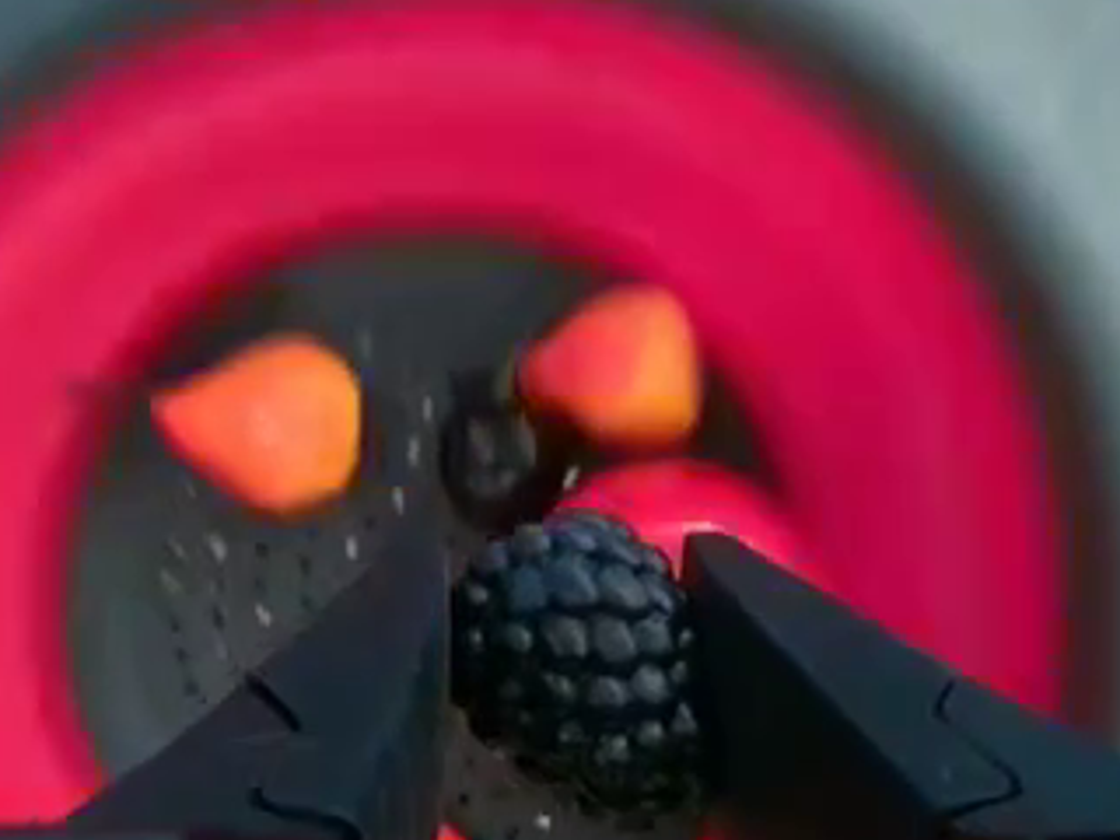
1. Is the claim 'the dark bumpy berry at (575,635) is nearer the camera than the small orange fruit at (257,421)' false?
no
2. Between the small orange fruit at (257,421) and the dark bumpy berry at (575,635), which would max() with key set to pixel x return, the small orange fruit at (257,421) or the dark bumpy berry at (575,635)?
the dark bumpy berry
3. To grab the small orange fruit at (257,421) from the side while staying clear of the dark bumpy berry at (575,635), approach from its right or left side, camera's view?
left
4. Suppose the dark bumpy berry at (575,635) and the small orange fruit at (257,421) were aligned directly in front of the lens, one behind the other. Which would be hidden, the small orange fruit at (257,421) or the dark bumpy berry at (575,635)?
the small orange fruit
